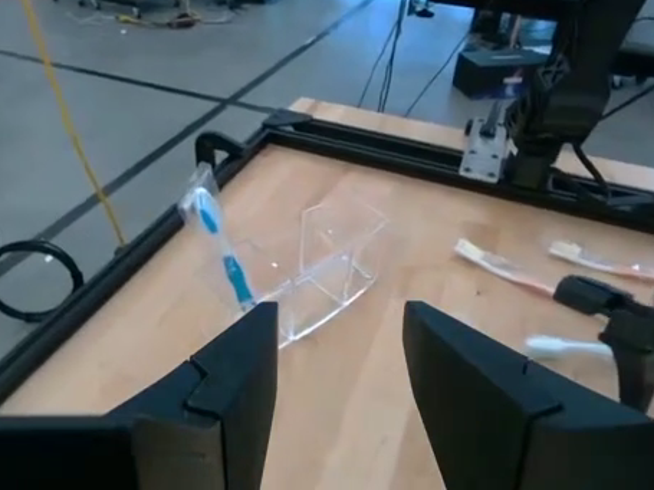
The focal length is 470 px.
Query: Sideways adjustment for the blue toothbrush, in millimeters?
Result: Left by 58 mm
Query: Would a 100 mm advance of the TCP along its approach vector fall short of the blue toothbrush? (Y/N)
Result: Y
